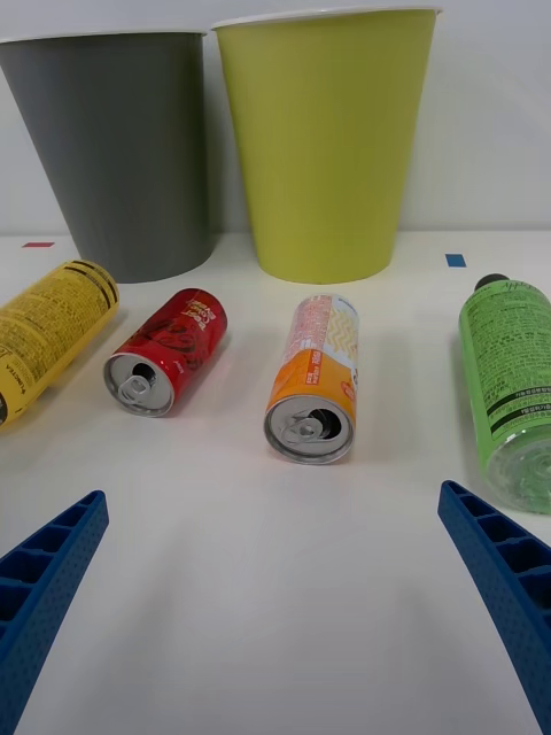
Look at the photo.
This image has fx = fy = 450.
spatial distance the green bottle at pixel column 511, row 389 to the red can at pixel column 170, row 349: 21 cm
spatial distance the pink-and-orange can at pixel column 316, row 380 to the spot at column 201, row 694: 15 cm
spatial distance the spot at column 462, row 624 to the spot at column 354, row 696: 6 cm
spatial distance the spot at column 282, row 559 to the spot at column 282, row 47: 36 cm
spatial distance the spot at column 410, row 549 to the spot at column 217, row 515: 10 cm
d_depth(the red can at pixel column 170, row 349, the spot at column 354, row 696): 13 cm
